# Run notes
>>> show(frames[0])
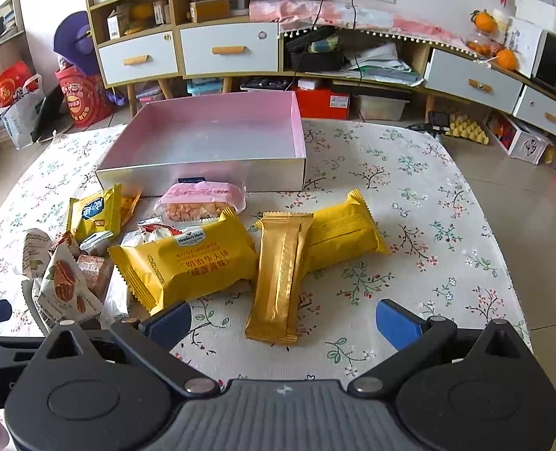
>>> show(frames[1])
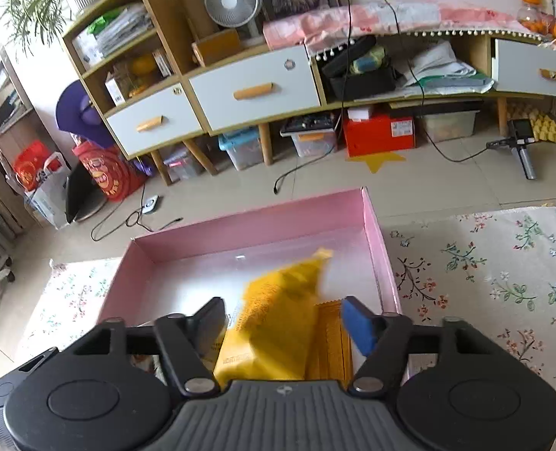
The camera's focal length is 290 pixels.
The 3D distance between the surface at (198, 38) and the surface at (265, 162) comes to five hundred millimetres.
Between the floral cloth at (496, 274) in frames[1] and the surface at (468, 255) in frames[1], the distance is thirty-one millimetres.
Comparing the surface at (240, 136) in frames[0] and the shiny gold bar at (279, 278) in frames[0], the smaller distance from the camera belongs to the shiny gold bar at (279, 278) in frames[0].
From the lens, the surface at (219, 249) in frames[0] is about two hundred nine millimetres away.
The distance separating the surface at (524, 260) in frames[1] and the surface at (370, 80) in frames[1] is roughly six hundred seventy-one millimetres.
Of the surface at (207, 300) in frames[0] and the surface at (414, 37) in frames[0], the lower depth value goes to the surface at (207, 300) in frames[0].
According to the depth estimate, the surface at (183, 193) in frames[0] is two hundred seventy-nine millimetres from the camera.
